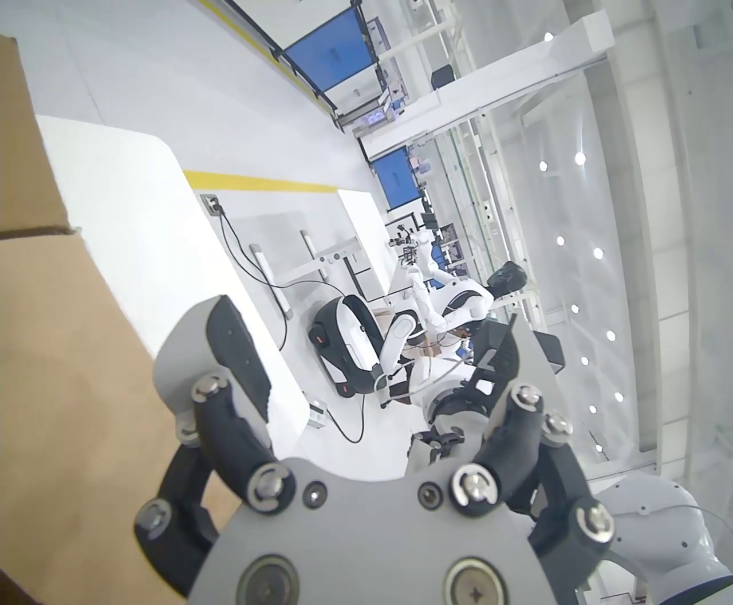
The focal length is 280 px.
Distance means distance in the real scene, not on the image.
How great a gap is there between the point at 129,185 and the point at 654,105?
5733 millimetres

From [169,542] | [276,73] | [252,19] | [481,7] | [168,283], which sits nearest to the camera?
[169,542]

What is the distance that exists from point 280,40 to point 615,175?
5.19 m

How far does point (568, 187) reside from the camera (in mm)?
5023

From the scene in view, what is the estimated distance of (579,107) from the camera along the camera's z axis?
13.869ft

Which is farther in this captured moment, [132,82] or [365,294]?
[365,294]

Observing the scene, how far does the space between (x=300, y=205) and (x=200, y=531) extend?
2.60 metres

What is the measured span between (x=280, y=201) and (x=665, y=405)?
659.1 centimetres

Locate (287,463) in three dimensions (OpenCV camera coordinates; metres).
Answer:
(-0.020, 0.036, 0.061)

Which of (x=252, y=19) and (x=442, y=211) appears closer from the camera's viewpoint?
(x=252, y=19)

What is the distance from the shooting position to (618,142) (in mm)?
3944

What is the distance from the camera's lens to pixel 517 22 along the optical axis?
4.28 meters

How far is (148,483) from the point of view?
156 millimetres

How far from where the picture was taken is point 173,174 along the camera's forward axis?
17.32 inches

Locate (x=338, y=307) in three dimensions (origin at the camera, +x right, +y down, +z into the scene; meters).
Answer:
(-0.231, 0.031, 1.802)

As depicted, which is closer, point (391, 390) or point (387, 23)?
point (391, 390)

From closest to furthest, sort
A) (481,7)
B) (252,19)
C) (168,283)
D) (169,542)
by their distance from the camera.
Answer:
(169,542), (168,283), (252,19), (481,7)

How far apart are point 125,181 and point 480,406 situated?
536 mm

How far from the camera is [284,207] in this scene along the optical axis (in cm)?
215.9

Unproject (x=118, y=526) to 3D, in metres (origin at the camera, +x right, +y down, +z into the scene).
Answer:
(-0.141, 0.123, 0.136)

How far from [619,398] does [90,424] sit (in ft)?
24.57

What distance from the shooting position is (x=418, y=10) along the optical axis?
4414 millimetres

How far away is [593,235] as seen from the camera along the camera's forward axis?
192.28 inches
